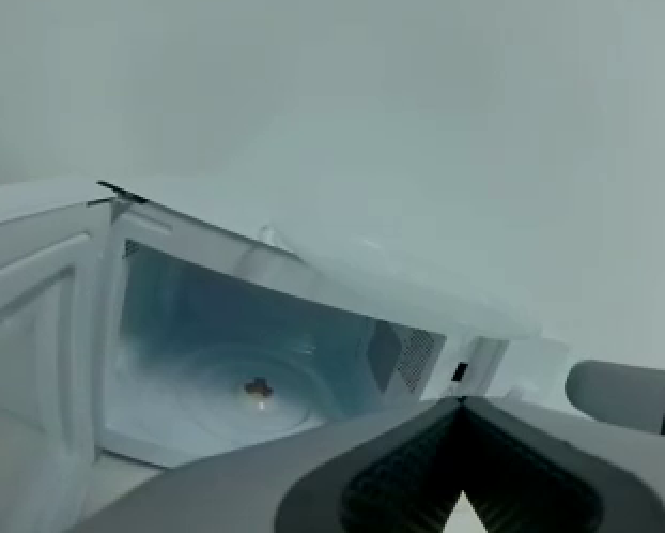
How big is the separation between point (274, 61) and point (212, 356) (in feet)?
1.625

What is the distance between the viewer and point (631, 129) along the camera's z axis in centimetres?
59.8

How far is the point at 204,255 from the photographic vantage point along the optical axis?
0.252 metres

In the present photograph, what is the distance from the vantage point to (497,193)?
0.629 metres

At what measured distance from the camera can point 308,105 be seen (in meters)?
0.579

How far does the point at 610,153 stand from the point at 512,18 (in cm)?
45.7

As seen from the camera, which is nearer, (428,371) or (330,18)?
(428,371)

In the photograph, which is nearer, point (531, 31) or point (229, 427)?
point (229, 427)

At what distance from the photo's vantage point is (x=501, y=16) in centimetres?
53.5

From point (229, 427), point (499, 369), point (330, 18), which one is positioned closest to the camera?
point (499, 369)

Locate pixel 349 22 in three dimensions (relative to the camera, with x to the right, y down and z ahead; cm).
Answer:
(-0.3, -46.0, 54.3)

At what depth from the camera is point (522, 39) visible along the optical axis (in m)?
0.547

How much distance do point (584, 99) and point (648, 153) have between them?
1.081ft

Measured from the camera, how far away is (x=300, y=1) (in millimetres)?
531

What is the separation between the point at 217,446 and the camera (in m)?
0.323

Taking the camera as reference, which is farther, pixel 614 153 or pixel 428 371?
pixel 614 153

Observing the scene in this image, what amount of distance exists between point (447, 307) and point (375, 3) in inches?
23.95

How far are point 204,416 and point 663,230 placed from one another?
128.3cm

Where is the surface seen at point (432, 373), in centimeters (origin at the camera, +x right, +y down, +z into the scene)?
(9.2, 10.7, 30.1)

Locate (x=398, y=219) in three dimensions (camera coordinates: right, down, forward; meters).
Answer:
(0.127, -0.094, 0.633)

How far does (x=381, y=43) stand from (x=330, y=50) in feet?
0.329

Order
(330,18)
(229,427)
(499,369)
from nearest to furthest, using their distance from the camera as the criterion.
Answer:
(499,369) → (229,427) → (330,18)

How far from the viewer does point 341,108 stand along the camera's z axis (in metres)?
0.582
